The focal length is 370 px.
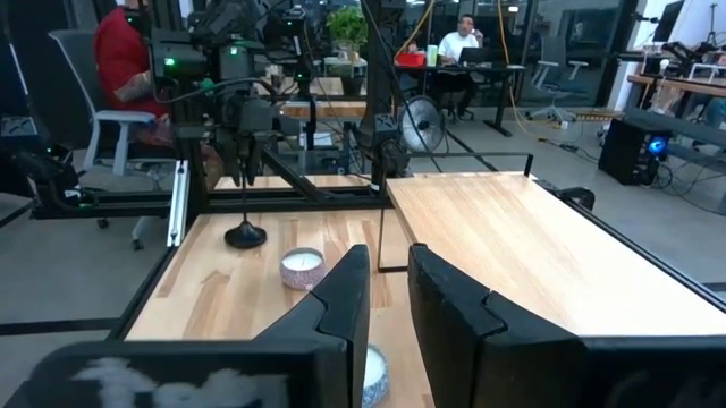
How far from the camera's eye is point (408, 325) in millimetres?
449

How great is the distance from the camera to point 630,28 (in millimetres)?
4103

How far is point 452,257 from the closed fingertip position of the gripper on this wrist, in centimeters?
22.6

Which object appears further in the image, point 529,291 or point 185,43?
point 185,43

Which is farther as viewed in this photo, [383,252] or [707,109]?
[707,109]

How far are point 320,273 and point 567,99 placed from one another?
5.254 m

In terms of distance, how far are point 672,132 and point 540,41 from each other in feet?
7.360

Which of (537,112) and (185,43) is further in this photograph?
(537,112)

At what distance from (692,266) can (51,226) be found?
3.791 meters

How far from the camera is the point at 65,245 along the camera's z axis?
2098mm

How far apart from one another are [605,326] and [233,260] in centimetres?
47.8

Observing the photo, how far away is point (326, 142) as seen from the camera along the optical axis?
3.047 metres

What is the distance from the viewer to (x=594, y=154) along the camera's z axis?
367.5 centimetres

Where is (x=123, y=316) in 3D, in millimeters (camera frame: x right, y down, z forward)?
(-289, 140, 445)

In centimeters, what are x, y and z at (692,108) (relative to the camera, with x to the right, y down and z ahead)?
(279.3, -78.7, 308.5)

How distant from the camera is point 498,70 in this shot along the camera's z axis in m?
4.141

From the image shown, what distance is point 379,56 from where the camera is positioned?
2.033 feet

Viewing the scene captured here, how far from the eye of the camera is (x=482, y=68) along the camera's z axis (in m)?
4.045

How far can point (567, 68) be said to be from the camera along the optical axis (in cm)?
461.4

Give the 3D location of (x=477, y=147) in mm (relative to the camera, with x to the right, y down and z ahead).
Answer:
(1212, -563, 3875)

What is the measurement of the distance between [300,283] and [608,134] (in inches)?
141.61

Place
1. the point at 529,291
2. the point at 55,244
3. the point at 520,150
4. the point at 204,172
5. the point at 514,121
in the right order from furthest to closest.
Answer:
1. the point at 514,121
2. the point at 520,150
3. the point at 55,244
4. the point at 204,172
5. the point at 529,291

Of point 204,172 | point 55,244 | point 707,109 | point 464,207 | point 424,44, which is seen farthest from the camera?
point 424,44

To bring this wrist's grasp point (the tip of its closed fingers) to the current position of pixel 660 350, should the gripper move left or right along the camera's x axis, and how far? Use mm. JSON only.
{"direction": "right", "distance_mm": 18}

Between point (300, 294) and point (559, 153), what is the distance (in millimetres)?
3972

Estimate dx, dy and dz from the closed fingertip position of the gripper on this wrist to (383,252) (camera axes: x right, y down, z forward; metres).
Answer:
(0.026, 0.062, 0.485)

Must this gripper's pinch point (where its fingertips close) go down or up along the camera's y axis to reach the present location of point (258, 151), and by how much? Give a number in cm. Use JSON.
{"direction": "up", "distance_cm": 9.5}
